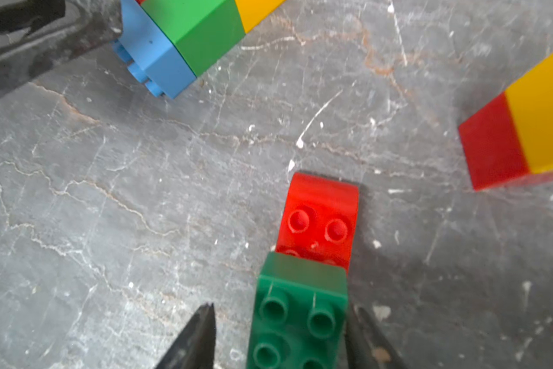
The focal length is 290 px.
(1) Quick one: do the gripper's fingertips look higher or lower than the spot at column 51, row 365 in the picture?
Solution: higher
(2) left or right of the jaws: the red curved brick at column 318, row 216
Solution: right
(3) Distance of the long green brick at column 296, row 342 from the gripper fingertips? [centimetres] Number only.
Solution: 0.7
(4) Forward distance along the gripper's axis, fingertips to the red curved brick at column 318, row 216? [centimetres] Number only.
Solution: 3.7
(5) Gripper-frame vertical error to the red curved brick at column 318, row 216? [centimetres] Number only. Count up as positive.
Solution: 1.0
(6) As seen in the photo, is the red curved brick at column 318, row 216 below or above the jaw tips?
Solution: above
